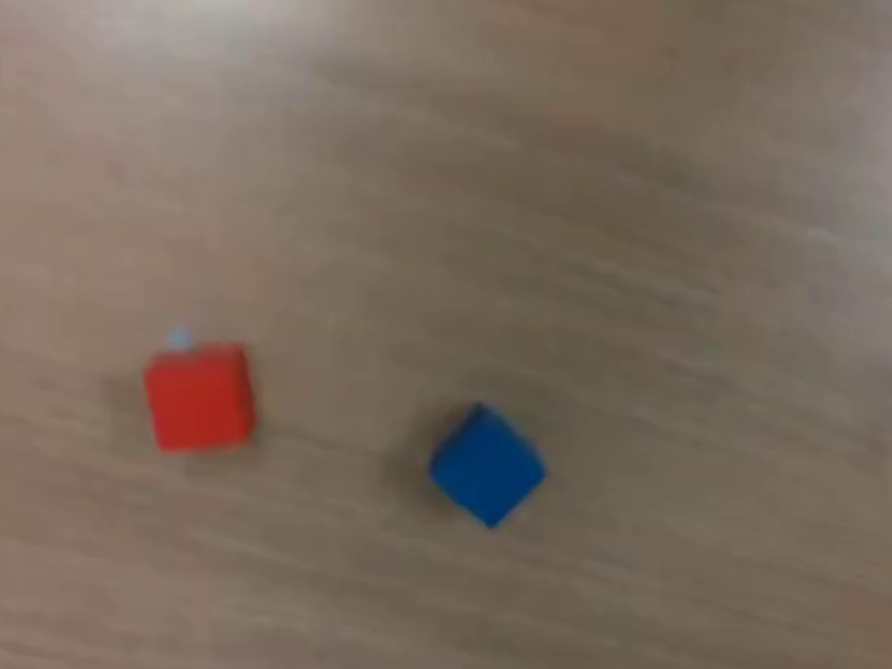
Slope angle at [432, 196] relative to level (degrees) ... 0
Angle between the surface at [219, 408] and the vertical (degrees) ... 87
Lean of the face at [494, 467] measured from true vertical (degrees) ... 86
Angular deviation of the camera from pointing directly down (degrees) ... 8
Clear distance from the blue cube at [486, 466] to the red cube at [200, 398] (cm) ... 5.3
